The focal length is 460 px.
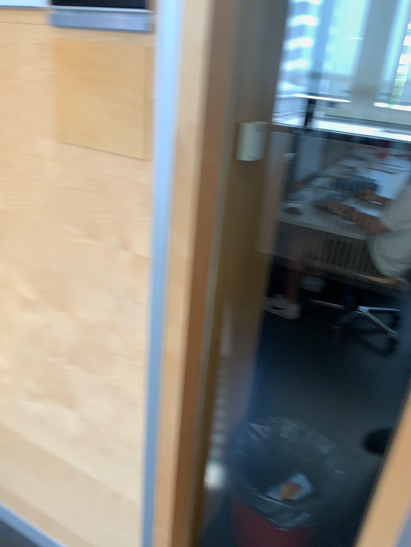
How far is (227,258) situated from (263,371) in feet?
4.69

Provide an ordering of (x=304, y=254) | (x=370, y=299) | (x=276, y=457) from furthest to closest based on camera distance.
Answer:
(x=370, y=299)
(x=304, y=254)
(x=276, y=457)

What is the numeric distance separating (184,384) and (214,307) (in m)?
0.29

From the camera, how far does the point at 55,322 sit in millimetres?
1094

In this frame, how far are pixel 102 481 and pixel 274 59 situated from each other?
3.90 feet

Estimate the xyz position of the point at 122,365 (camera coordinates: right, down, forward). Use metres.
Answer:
(-0.19, 0.22, 1.02)

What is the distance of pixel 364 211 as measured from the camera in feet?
9.25

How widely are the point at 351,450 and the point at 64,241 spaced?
1.61 m

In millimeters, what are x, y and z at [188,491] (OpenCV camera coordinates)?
(-42, 575, 1167)

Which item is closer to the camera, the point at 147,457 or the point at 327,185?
the point at 147,457

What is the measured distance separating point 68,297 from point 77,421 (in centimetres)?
37

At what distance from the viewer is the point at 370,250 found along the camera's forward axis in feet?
8.78

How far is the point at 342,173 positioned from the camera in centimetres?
335

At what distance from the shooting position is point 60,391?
1.17 metres

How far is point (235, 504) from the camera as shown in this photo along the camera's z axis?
167 centimetres

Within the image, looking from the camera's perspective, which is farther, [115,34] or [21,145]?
[21,145]

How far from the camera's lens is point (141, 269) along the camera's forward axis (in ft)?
2.91

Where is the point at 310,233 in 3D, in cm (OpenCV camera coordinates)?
(64, -21, 274)

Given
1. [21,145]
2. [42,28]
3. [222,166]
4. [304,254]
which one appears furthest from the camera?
[304,254]

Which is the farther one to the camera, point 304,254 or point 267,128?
point 304,254

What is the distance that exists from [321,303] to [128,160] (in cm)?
250

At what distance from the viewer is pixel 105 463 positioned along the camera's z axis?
119 centimetres

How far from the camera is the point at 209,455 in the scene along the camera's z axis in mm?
1572
